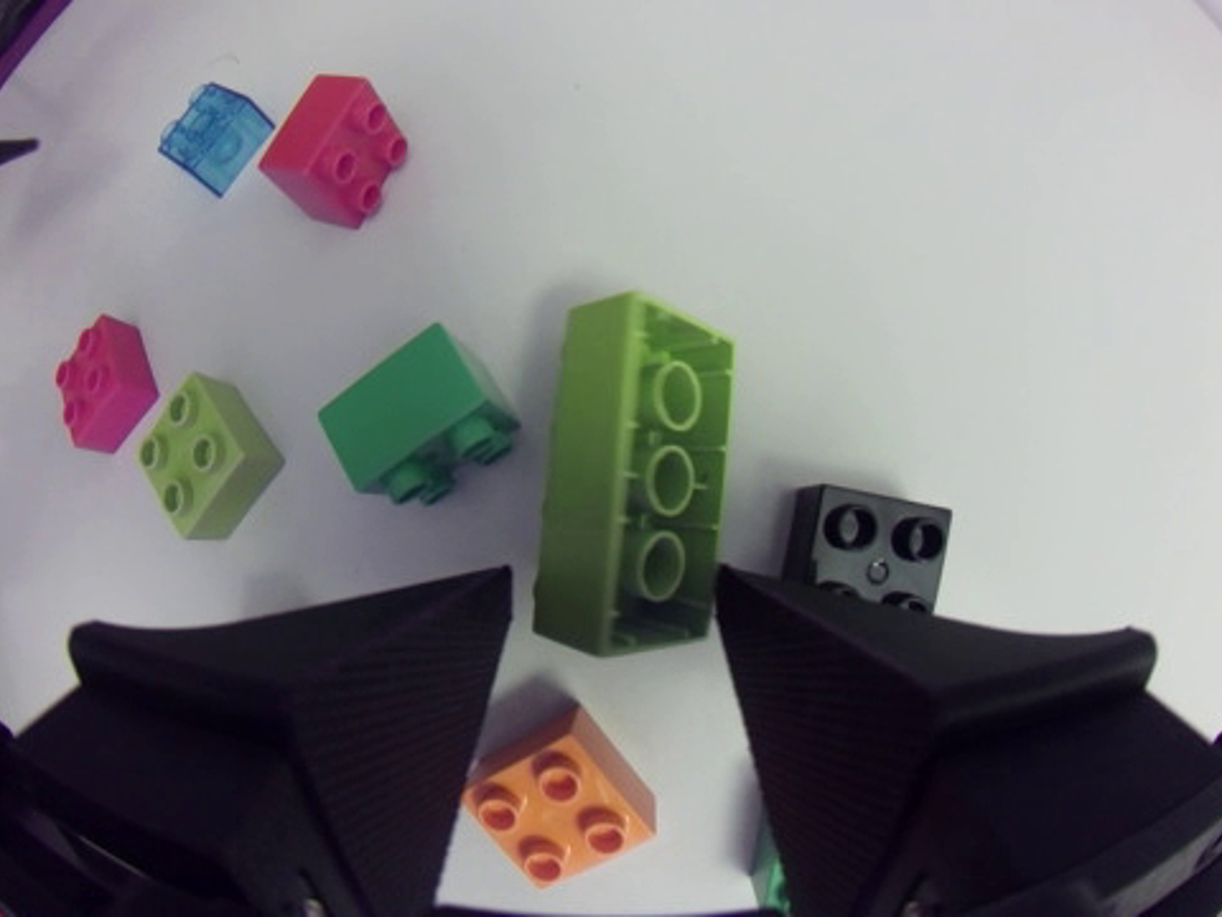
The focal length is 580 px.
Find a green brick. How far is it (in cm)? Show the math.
Location: (647, 365)
Edges: (618, 652), (651, 302)
Size in the image = √((651 - 618)² + (652 - 302)²) = 352 px
Real size ≈ 7.8 cm
Distance = focal length × real size / size in the image = 580 × 7.8 / 352 = 12.9 cm
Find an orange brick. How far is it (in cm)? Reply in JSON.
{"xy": [556, 798], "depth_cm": 10.1}
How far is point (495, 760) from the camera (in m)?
0.12
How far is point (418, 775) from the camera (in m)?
0.08
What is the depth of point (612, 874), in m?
0.12
